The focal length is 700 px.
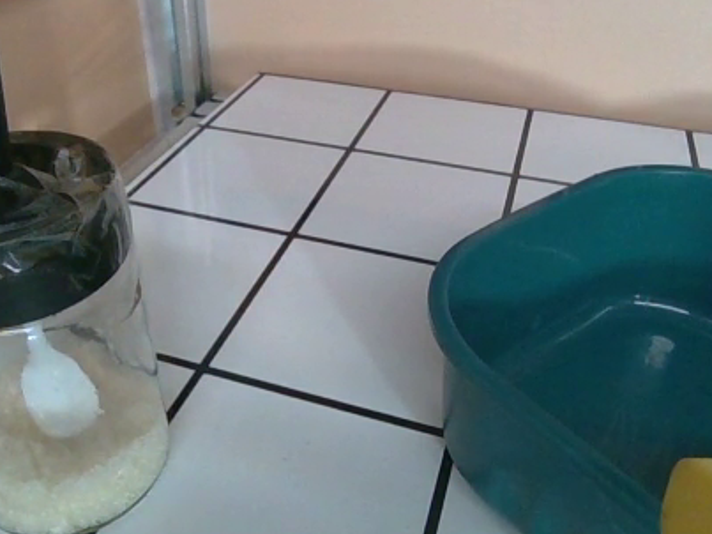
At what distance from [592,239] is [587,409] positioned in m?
0.066

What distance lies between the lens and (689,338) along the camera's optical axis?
0.956 ft

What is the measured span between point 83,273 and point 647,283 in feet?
0.750

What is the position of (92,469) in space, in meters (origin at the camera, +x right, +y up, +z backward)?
(-0.079, -0.060, -0.205)

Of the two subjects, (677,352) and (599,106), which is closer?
(677,352)

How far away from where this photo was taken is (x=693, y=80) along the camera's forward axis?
453 mm

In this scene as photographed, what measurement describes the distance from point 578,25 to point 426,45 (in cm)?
10.0

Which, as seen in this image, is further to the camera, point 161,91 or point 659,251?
point 161,91

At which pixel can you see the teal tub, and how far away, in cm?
(573, 395), 26.4 cm

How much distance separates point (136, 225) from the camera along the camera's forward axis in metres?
0.353

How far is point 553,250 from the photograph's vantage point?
0.266 metres

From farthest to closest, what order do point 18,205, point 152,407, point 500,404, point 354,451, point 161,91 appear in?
point 161,91
point 354,451
point 152,407
point 500,404
point 18,205

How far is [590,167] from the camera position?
0.419 meters

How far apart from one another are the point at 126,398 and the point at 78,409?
16mm

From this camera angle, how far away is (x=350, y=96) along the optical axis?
49.5 cm

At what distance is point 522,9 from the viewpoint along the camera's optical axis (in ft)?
1.502

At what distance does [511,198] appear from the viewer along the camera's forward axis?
386mm

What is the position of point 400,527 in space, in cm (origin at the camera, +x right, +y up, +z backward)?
(1.3, -8.1, -22.1)
